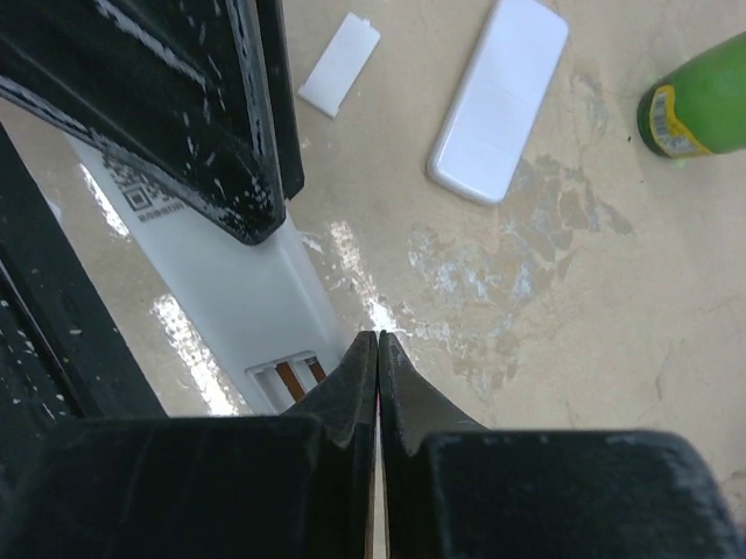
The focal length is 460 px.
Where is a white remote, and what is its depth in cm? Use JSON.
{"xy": [480, 144], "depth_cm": 28.5}
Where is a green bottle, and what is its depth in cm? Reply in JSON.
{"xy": [692, 111], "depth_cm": 28.5}
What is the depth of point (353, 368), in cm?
10.7
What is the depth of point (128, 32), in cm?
8.5
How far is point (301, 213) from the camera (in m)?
0.279
